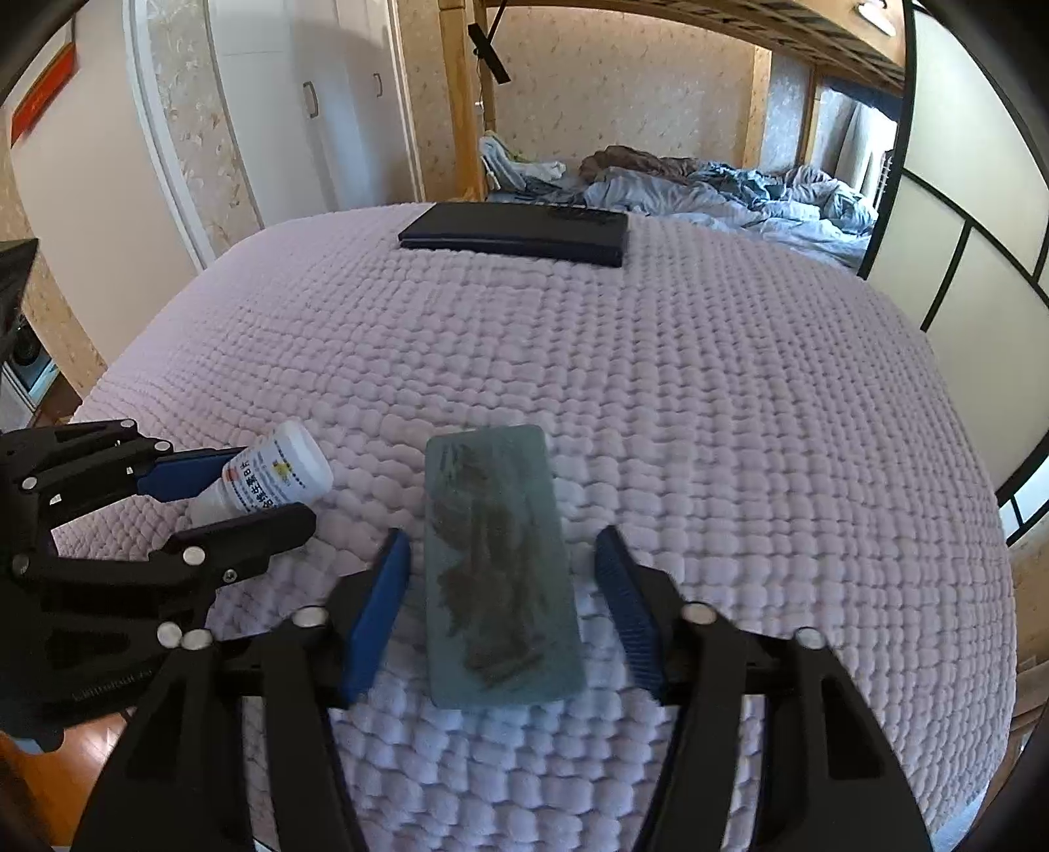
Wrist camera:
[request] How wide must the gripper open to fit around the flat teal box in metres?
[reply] About 0.043m.
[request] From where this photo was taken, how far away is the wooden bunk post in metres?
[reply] About 0.750m.
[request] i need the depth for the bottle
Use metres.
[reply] About 0.125m.
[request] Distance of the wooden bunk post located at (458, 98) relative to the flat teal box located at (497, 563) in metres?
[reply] About 1.125m.
